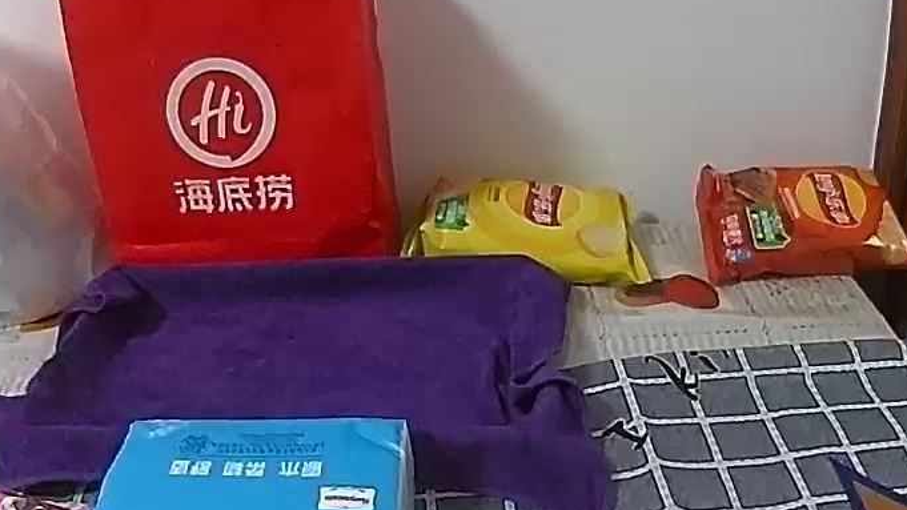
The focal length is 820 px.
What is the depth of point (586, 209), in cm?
65.9
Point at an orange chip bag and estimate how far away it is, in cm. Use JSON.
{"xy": [770, 221], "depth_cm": 64.9}
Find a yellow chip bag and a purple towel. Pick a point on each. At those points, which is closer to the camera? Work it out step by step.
Yellow chip bag: at (562, 228), depth ≈ 64.1 cm
Purple towel: at (452, 348), depth ≈ 55.9 cm
Comparison: 55.9 < 64.1
Closer to the camera: purple towel
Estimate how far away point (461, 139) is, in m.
0.70
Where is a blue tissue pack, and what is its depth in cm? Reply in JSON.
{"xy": [312, 498], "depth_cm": 36.7}
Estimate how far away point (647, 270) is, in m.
0.63
